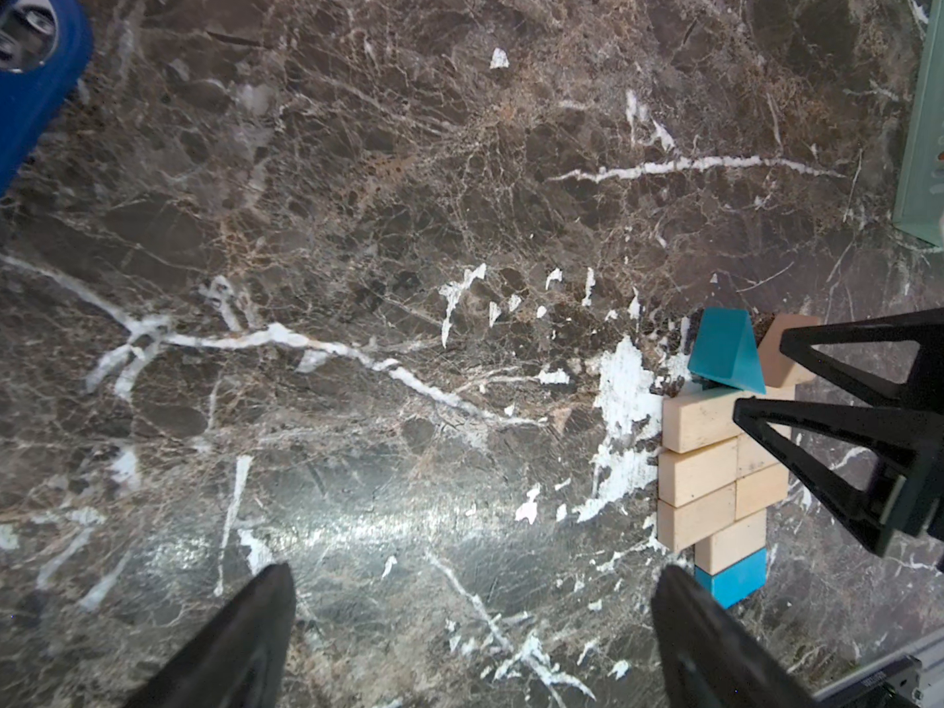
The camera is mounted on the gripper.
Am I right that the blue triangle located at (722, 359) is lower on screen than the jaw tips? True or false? False.
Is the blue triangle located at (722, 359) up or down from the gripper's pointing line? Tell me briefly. Go down.
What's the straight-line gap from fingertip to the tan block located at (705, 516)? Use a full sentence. From the end effector fingertips to the tan block located at (705, 516) it is 25.7 cm.
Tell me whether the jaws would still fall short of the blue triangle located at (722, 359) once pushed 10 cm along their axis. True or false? true
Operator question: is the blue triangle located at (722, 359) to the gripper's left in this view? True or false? false
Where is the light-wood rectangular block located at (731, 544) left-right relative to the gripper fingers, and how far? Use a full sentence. The lateral offset of the light-wood rectangular block located at (731, 544) from the gripper fingertips is 18.1 cm right.
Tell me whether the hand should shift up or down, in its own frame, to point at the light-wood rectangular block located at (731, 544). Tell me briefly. Shift down.
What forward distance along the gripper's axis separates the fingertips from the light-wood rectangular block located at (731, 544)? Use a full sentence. Along the gripper's pointing direction, the light-wood rectangular block located at (731, 544) lies ahead of the fingertips by 15.2 cm.
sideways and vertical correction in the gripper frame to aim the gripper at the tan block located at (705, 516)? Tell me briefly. Shift 15.4 cm right and 14.2 cm down.
